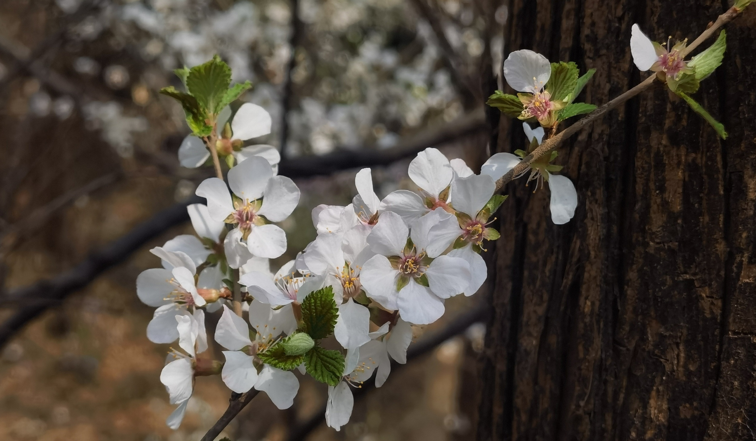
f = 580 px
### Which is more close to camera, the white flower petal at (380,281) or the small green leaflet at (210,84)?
The white flower petal

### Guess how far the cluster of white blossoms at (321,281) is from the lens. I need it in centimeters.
12.2 cm

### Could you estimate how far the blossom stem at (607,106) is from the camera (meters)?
0.126 m

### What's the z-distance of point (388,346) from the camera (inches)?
5.1 in

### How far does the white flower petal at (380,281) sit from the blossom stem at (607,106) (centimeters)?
6.3 cm

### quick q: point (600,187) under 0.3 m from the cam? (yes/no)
Yes

